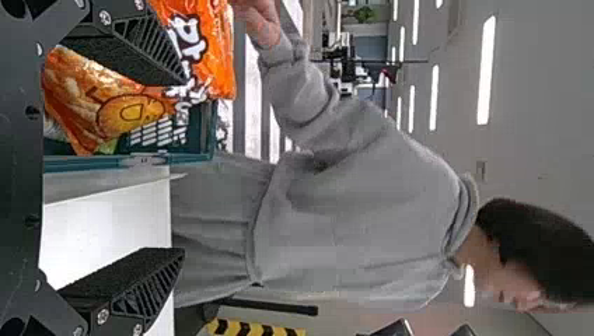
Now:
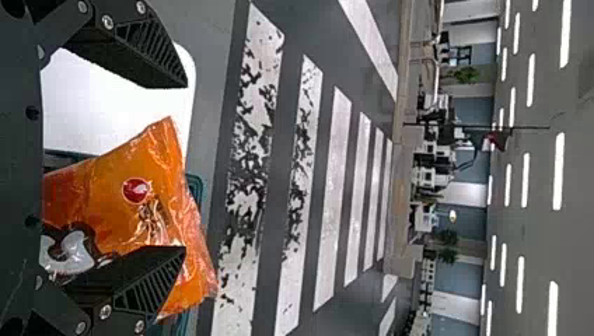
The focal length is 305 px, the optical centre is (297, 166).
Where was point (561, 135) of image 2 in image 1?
[436, 66]
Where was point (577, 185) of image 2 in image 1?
[446, 107]
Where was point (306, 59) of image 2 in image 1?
out of view
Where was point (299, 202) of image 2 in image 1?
[223, 133]
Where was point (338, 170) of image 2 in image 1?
[255, 105]
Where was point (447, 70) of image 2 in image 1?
[347, 9]
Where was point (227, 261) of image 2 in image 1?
hidden
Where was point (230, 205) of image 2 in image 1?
hidden
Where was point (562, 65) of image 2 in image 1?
[438, 5]
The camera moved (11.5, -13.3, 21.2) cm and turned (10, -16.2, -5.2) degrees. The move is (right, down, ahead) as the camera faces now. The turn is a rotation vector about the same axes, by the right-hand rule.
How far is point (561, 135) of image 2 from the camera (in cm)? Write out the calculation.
Match in image 1: (436, 66)
Lens distortion: small
Corrected for the turn = (436, 66) rotated by (-10, 16.2, 5.2) degrees = (558, 128)
Shift in y = 128 − 135 = -7 px, too small to triangulate
Depth by eye ≈ 490.1 cm
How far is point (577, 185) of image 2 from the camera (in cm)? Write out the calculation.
Match in image 1: (446, 107)
Lens distortion: small
Corrected for the turn = (446, 107) rotated by (-10, 16.2, 5.2) degrees = (573, 175)
Shift in y = 175 − 185 = -10 px
Pixels from centre = 175 − 166 = 9 px
Depth = (focal length × move down − pixels from centre × move ahead) / shift = (305 × (-13.3) − 9 × 21.2) / (-10) = (-4056.5 − 190.8) / (-10) = -4247.3 / (-10) = 424.7 cm
